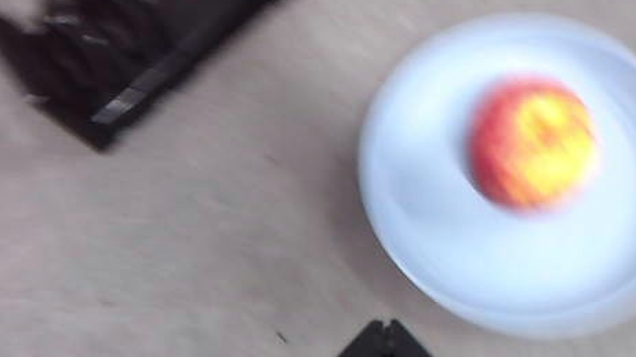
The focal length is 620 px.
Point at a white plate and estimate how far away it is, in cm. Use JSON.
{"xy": [574, 268], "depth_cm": 38.1}
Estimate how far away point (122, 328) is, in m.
0.41
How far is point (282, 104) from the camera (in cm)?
45.0
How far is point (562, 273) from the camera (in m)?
0.38
